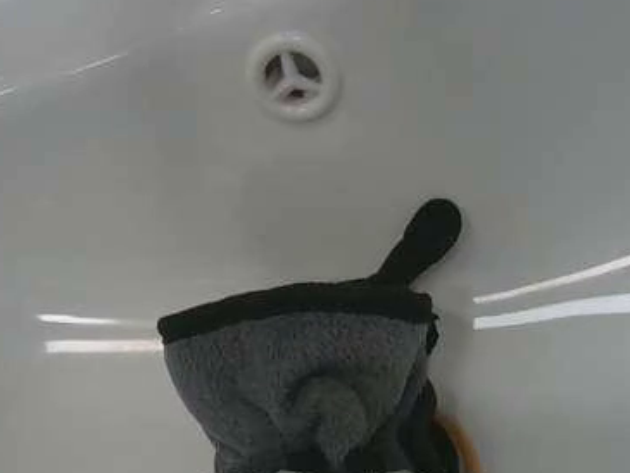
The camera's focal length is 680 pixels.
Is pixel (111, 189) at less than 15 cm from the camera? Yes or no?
No
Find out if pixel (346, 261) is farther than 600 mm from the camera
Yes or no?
No
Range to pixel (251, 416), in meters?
0.178 m
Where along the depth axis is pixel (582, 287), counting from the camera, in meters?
0.222 m
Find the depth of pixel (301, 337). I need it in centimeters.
17.5 cm
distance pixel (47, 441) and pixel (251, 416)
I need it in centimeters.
14.1 cm
